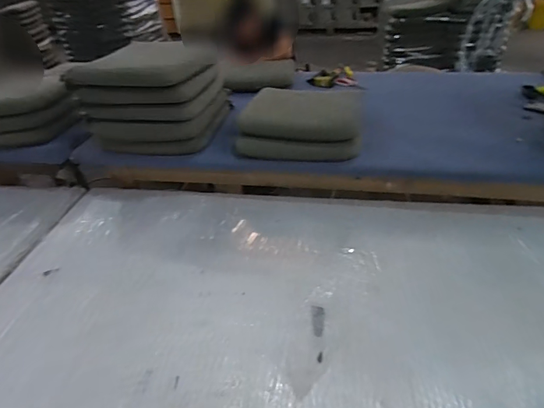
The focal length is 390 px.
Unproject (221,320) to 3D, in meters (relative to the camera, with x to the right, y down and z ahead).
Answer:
(-0.130, 0.301, 1.007)

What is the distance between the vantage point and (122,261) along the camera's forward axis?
47.36 inches

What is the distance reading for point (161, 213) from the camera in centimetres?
140.0

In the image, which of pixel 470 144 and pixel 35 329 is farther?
pixel 470 144

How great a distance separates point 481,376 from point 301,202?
74.4 centimetres

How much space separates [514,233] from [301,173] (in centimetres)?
69.7

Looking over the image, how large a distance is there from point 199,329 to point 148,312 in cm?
15.1

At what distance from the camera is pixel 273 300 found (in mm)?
1043

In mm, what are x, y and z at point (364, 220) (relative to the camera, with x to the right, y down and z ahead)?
(300, 54, 1267)

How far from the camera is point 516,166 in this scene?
1.379 meters

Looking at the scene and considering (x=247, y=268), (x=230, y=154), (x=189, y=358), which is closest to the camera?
(x=189, y=358)

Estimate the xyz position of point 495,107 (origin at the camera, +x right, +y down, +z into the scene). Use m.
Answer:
(0.989, -0.427, 1.728)

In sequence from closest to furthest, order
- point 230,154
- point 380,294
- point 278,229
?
point 380,294
point 278,229
point 230,154

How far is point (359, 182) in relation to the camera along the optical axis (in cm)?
138.8

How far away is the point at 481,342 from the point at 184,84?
117.1 centimetres

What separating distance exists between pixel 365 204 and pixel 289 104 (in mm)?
448

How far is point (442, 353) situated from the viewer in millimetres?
886

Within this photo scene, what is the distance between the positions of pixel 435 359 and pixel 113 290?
2.778ft

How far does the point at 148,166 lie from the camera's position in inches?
61.10

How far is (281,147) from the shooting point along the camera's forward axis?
136.9 centimetres

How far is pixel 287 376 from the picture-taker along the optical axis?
2.885ft

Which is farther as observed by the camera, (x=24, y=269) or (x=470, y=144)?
(x=470, y=144)

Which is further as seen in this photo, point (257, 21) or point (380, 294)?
point (257, 21)
